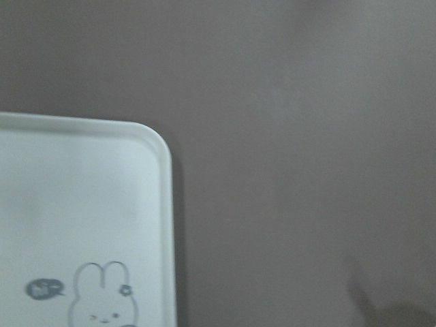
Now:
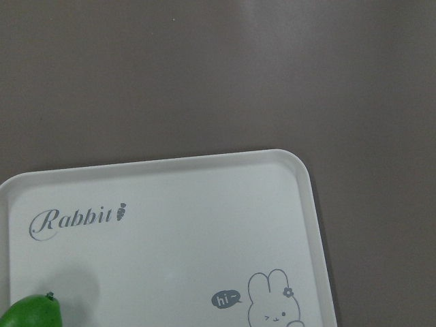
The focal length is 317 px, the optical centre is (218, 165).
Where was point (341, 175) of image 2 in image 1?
[215, 165]
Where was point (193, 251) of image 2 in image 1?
[14, 230]
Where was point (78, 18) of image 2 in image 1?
out of view
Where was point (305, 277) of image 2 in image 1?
[150, 274]
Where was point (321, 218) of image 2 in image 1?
[183, 209]
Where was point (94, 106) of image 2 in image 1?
out of view
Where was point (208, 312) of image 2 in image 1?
[18, 303]
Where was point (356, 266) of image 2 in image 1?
[215, 267]
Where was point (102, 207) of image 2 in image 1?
out of view
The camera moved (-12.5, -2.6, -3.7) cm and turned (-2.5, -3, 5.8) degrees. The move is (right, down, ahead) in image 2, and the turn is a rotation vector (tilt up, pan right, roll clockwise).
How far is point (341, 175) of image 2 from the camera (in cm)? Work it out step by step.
Same point in image 1: (215, 165)
Lens distortion: small
With the camera's turn undone = (215, 165) rotated by (2.5, 3, -5.8) degrees = (231, 151)
Disparity in x = 231 − 341 = -110 px
Pixels from centre = 231 − 218 = 13 px
Depth = (focal length × move right − pixels from centre × move ahead) / disparity = (317 × (-12.5) − 13 × (-3.7)) / (-110) = (-3962.5 − (-48.1)) / (-110) = -3914.4 / (-110) = 35.6 cm
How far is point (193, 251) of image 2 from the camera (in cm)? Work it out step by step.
Same point in image 1: (14, 230)
Lens distortion: small
With the camera's turn undone = (14, 230) rotated by (2.5, 3, -5.8) degrees = (45, 233)
Disparity in x = 45 − 193 = -148 px
Pixels from centre = 45 − 218 = -173 px
Depth = (focal length × move right − pixels from centre × move ahead) / disparity = (317 × (-12.5) − (-173) × (-3.7)) / (-148) = (-3962.5 − 640.1) / (-148) = -4602.6 / (-148) = 31.1 cm
